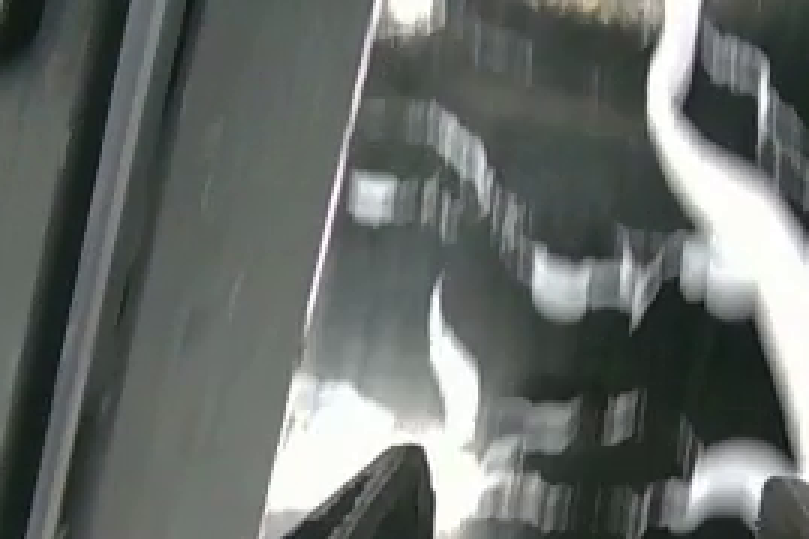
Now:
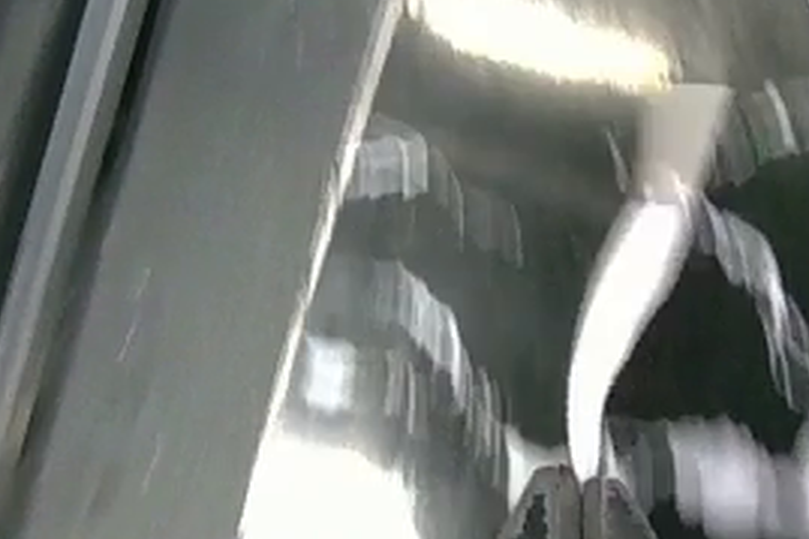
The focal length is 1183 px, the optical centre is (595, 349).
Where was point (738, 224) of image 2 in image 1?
[739, 42]
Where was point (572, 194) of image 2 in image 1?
[576, 22]
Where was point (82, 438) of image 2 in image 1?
[167, 269]
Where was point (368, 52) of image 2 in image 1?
out of view
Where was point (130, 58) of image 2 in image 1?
out of view
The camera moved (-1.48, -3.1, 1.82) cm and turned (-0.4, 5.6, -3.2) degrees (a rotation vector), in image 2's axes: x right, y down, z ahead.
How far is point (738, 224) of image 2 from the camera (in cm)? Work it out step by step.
Same point in image 1: (739, 42)
Lens distortion: small
Corrected for the turn = (739, 42) rotated by (0.4, -5.6, 3.2) degrees = (640, 41)
Disparity in y = 41 - 224 = -183 px
Pixels from centre = 41 - 349 = -308 px
Depth = (focal length * move down - pixels from centre * move ahead) / disparity = (1183 * (-3.1) - (-308) * 1.82) / (-183) = (-3667.3 - (-560.56)) / (-183) = -3106.74 / (-183) = 17.0 cm
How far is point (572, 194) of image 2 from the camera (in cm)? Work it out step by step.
Same point in image 1: (576, 22)
Lens distortion: small
Corrected for the turn = (576, 22) rotated by (0.4, -5.6, 3.2) degrees = (478, 7)
Disparity in y = 7 - 194 = -187 px
Pixels from centre = 7 - 349 = -342 px
Depth = (focal length * move down - pixels from centre * move ahead) / disparity = (1183 * (-3.1) - (-342) * 1.82) / (-187) = (-3667.3 - (-622.44)) / (-187) = -3044.86 / (-187) = 16.3 cm
